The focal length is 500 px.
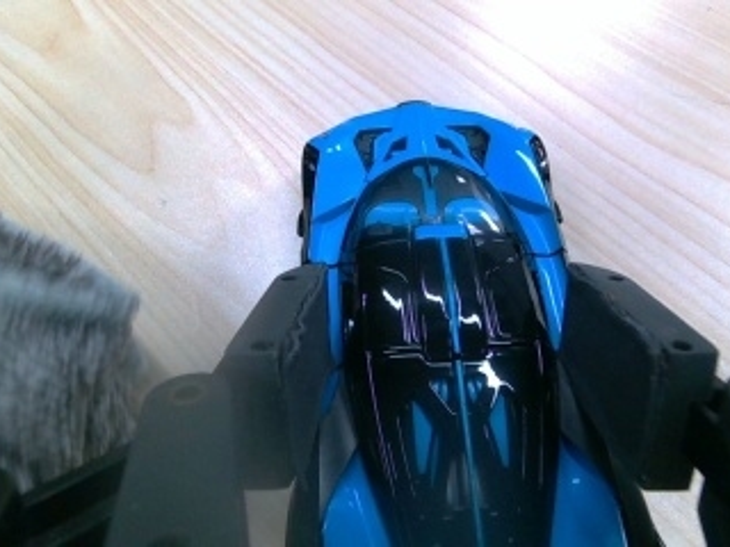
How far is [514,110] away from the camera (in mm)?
172

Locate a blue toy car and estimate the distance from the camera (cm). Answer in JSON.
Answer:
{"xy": [439, 297], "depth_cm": 8.5}

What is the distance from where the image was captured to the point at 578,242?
144mm

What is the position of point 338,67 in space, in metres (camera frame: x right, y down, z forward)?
(-0.010, -0.078, 0.187)

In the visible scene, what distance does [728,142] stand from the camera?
0.159m

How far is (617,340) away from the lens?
2.84 inches

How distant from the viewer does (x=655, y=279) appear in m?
0.136

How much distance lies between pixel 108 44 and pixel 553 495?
21.9 cm

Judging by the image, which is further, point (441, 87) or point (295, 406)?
point (441, 87)

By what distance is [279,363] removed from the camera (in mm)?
68

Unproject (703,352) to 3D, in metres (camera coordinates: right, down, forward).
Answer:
(0.044, 0.010, 0.061)

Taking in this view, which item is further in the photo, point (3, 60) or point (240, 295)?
point (3, 60)

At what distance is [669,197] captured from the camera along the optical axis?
0.492 feet

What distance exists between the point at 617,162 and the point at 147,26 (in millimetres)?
188

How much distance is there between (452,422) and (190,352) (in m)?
0.083

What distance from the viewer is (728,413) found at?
0.058 meters

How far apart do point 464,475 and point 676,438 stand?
1.20 inches
